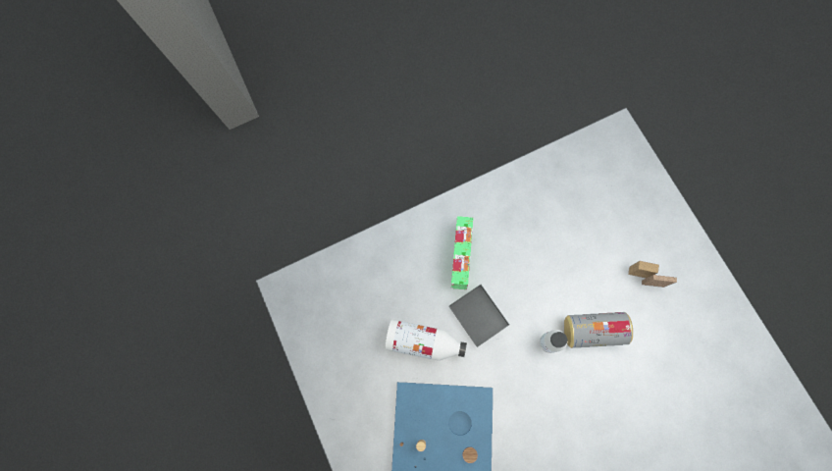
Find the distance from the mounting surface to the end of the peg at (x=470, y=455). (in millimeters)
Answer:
9
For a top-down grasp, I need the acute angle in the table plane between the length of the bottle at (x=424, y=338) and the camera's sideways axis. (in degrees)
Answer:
11
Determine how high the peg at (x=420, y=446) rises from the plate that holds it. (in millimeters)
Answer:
38
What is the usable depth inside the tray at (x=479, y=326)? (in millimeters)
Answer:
12
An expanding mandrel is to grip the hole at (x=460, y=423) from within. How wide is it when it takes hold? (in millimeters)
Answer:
46
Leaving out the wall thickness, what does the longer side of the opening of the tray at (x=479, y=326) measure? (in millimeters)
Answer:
101
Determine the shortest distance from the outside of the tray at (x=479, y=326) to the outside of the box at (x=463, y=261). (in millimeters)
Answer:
7
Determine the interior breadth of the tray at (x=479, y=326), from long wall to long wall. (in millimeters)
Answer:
79
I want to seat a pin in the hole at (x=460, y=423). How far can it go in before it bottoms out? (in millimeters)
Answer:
11
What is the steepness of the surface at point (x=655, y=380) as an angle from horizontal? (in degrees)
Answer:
0
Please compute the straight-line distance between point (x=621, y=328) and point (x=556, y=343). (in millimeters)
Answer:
142
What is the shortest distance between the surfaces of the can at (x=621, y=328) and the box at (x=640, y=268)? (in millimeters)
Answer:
87
